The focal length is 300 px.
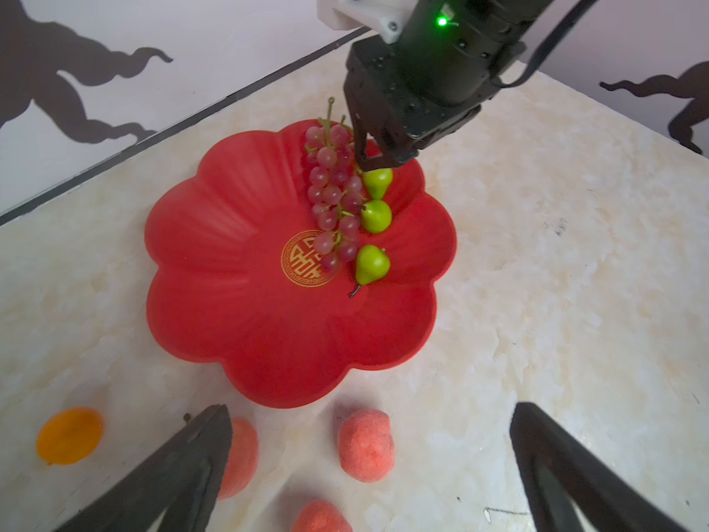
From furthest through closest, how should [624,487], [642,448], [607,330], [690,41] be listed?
[690,41] → [607,330] → [642,448] → [624,487]

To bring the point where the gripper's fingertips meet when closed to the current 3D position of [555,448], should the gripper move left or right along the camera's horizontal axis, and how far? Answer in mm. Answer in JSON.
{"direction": "right", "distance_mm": 45}

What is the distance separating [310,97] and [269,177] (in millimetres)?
165

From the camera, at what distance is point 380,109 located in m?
0.17

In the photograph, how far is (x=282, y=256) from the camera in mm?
295

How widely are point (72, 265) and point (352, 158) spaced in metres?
0.28

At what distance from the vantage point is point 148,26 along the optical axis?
0.33m

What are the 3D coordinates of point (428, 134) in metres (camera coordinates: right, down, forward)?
(0.046, -0.075, 0.176)

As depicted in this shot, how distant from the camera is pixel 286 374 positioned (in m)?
0.21

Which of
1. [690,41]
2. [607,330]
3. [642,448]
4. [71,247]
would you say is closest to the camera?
[642,448]

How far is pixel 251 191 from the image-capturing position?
1.000 ft

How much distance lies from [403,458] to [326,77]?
0.45 meters

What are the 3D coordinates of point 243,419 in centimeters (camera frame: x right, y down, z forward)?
(-8.3, 10.8, 23.6)

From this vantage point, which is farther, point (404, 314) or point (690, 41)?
point (690, 41)

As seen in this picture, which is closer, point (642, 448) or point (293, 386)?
point (293, 386)

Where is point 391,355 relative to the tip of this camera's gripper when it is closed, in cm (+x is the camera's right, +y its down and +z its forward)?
(2.3, 1.2, 11.4)

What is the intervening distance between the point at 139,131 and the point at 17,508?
34.9 cm

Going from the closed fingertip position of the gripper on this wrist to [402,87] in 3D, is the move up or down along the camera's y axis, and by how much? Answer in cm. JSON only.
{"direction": "up", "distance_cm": 14.8}

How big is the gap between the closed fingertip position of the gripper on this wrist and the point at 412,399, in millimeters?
163

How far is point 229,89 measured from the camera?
427 mm

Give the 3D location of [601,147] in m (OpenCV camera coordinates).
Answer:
(0.338, -0.151, 0.384)

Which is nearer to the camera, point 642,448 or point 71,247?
point 642,448

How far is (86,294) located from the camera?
0.902ft

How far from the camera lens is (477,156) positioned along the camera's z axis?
1.209ft

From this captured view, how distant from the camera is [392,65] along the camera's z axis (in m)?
0.17

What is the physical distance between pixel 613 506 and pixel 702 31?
0.62m

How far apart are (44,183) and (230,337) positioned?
0.993 feet
